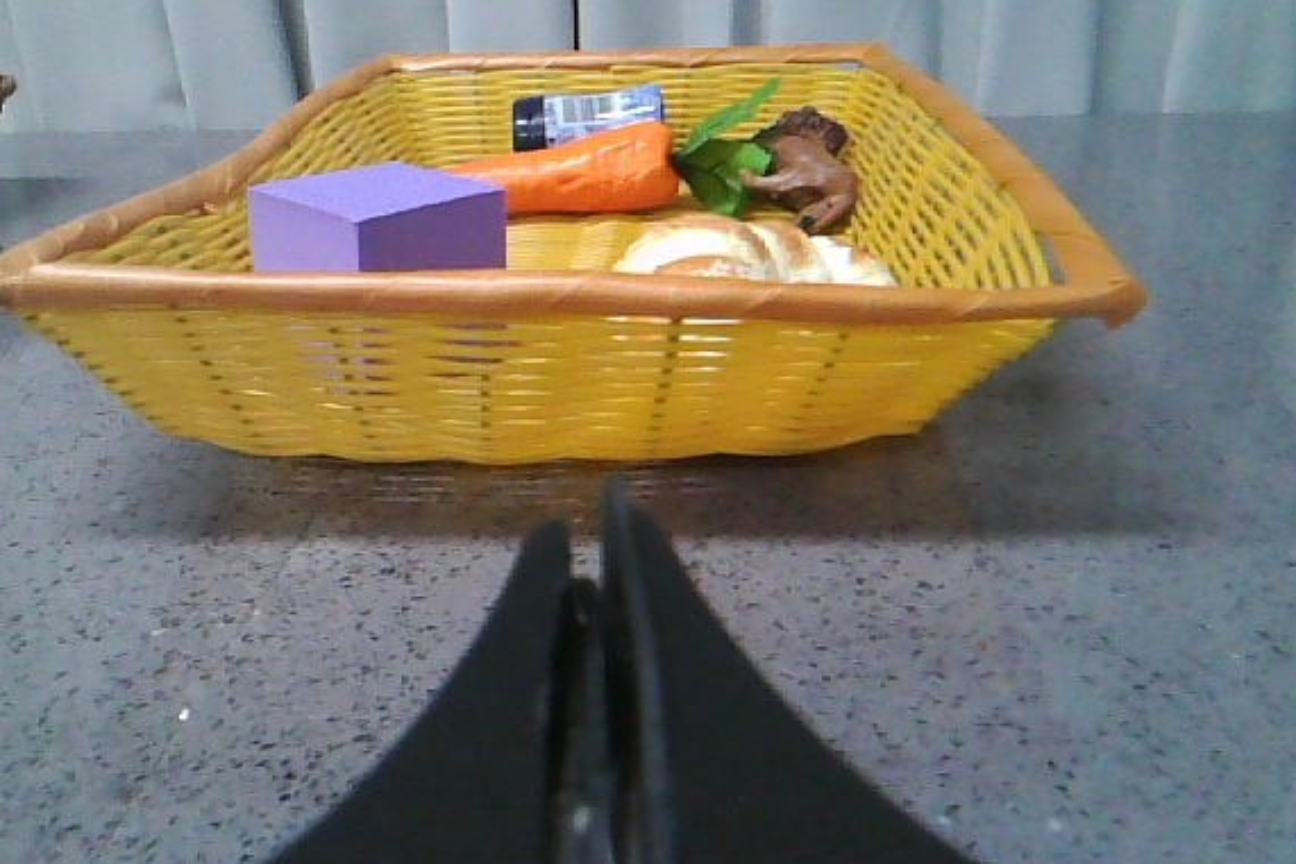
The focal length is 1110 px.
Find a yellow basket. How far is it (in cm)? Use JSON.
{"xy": [552, 357], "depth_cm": 27.1}
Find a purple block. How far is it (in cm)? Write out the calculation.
Position in the image: (391, 216)
Edge pixels: (250, 215), (505, 215)
Span in the image = 505 - 250 = 255 px
Real span ≈ 8.1 cm
Depth = focal length × real span / span in the image = 1110 × 8.1 / 255 = 35.3 cm
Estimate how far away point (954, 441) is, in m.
0.341
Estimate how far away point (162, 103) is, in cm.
80.4
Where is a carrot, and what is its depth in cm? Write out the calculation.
Position in the image: (618, 166)
Edge pixels: (558, 146), (573, 213)
Span in the image = √((573 - 558)² + (213 - 146)²) = 69 px
Real span ≈ 3.2 cm
Depth = focal length × real span / span in the image = 1110 × 3.2 / 69 = 51.5 cm
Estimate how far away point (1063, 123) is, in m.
0.705
